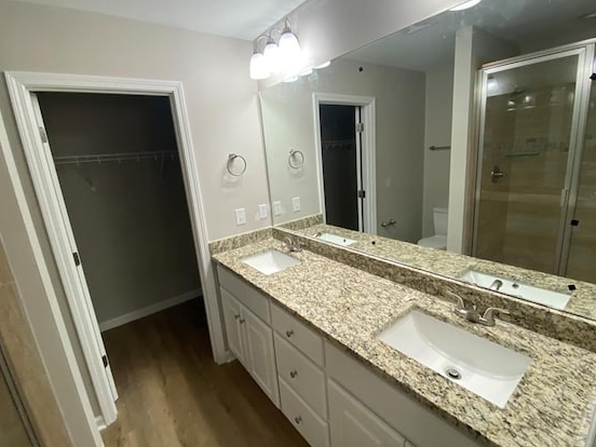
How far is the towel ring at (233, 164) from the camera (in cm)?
208.6
